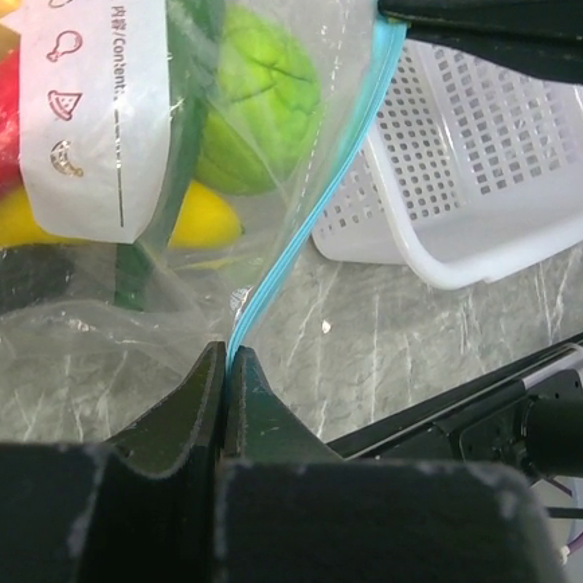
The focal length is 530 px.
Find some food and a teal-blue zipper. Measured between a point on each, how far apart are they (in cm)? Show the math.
Food: at (266, 109), depth ≈ 17.7 cm
Teal-blue zipper: at (388, 35), depth ≈ 19.8 cm
Gap across the image ≈ 5.9 cm
Depth gap = 19.8 - 17.7 = 2.1 cm
Distance = sqrt(gap across the image^2 + depth gap^2) = sqrt(5.9^2 + 2.1^2) = 6.3 cm
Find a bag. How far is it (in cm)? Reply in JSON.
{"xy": [87, 164], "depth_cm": 13.9}
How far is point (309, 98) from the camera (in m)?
0.184
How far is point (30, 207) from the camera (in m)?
0.146
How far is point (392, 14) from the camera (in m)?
0.197
